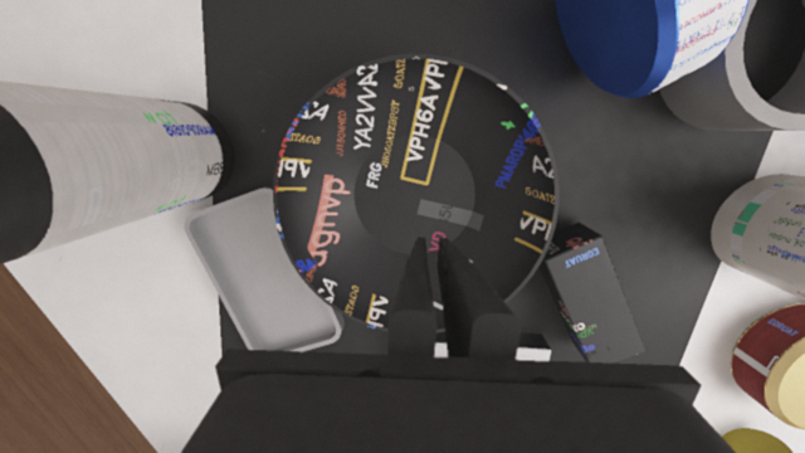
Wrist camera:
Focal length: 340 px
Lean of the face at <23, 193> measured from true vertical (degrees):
0
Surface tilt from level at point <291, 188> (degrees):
53
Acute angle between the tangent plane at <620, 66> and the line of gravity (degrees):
0
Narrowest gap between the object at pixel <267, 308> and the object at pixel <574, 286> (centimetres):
14.9
